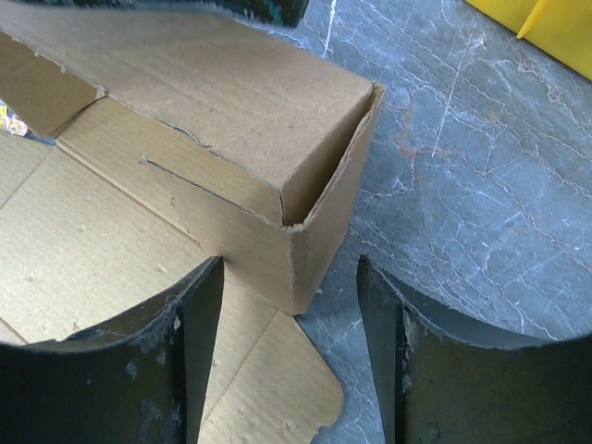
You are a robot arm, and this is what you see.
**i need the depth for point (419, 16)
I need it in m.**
0.218

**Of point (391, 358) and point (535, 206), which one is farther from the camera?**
point (535, 206)

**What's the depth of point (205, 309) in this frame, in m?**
0.119

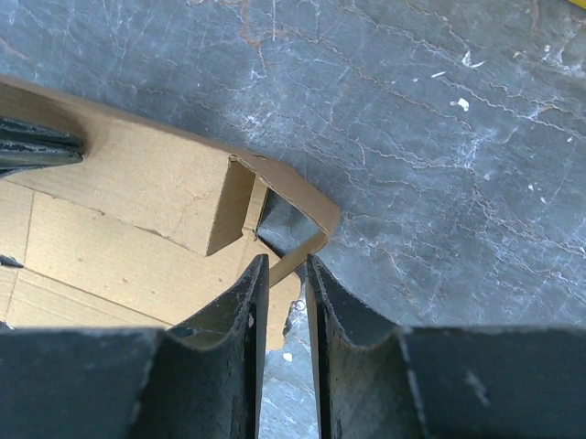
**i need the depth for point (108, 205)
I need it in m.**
0.171

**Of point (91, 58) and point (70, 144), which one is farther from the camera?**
point (91, 58)

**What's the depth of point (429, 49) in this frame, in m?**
0.210

